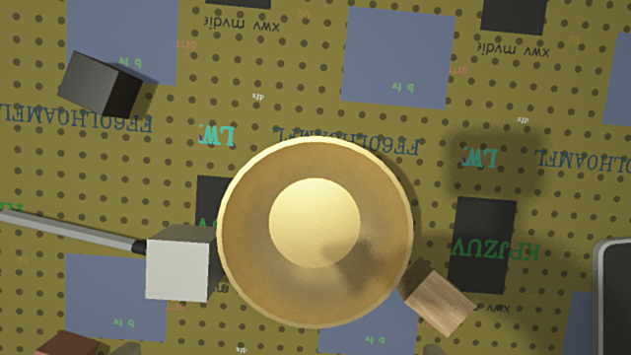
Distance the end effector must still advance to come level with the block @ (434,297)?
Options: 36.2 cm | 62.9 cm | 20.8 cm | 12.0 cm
12.0 cm
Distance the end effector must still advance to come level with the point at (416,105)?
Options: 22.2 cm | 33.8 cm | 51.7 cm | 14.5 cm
14.5 cm
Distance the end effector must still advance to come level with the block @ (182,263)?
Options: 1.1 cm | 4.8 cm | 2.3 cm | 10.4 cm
10.4 cm
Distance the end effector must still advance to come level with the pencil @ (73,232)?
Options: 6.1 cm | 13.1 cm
13.1 cm
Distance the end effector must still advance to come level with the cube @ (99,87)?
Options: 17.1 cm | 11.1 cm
11.1 cm
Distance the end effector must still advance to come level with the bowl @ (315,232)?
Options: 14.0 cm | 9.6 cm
14.0 cm
